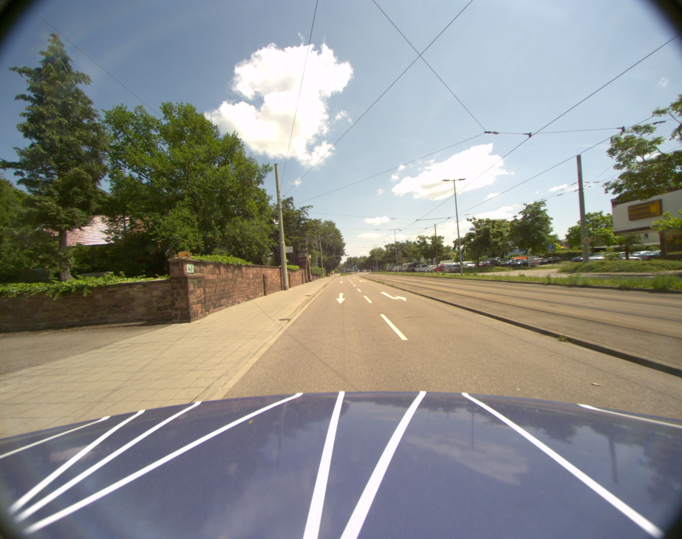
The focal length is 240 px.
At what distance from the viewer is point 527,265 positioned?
3674 centimetres

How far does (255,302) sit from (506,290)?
13765 millimetres

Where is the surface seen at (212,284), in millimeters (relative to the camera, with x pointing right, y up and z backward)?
(-5114, -473, -9406)

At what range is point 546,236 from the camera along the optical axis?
34614 millimetres

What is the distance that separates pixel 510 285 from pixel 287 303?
1351 cm

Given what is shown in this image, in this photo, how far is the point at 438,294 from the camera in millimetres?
12989

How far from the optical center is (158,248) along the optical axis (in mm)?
29574

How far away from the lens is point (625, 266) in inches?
703

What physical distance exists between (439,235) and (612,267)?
41002 millimetres

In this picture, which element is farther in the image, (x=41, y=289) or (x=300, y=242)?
(x=300, y=242)

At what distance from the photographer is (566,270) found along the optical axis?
884 inches

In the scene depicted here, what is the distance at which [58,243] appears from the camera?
9442 millimetres

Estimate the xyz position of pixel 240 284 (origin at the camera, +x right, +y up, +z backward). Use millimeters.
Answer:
(-5146, -630, -12081)

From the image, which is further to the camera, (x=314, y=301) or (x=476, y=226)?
(x=476, y=226)

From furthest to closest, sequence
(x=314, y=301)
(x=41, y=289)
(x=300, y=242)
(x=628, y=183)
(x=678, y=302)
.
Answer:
(x=300, y=242) → (x=628, y=183) → (x=314, y=301) → (x=41, y=289) → (x=678, y=302)

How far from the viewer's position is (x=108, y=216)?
21796mm

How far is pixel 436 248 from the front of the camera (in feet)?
182

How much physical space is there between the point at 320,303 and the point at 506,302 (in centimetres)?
820

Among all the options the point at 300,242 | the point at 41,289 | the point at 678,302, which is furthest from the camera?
the point at 300,242

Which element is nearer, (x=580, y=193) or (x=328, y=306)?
(x=328, y=306)

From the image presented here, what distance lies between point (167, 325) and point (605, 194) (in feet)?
86.8

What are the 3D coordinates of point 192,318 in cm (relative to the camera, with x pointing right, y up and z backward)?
(-491, -152, -788)

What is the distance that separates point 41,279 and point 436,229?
58010 millimetres
